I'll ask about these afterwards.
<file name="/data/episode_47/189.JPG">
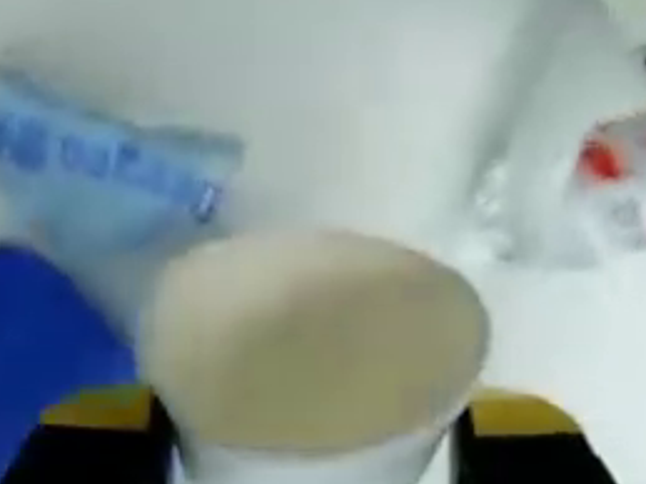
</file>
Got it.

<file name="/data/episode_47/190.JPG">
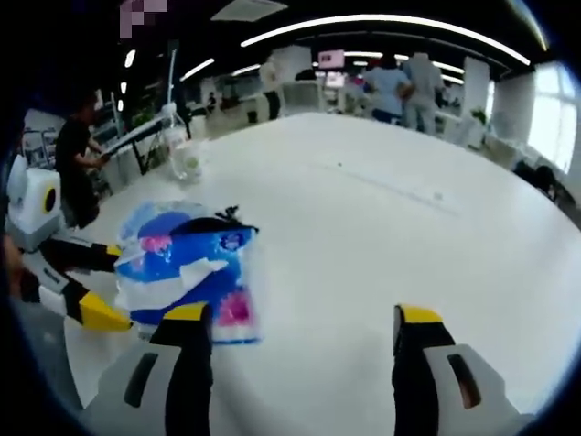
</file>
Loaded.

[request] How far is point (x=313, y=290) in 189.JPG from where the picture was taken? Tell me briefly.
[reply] Somewhere near 10.3 cm.
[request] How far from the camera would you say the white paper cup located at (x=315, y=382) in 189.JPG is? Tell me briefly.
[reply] It's roughly 8.4 cm from the lens.
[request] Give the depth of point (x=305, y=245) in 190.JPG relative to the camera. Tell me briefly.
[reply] Approximately 21.0 cm.
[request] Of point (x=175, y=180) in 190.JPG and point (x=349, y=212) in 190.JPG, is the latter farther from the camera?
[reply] No.
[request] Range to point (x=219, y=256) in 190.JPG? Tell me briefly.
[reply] Depth: 16.3 cm.
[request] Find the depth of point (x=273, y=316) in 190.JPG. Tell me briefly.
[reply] The camera is 14.9 cm from point (x=273, y=316) in 190.JPG.
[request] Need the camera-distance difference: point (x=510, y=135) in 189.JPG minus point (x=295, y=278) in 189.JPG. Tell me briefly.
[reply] Approximately 15.7 cm.
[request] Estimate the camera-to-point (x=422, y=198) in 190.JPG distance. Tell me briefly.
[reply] Roughly 26.3 cm from the viewpoint.
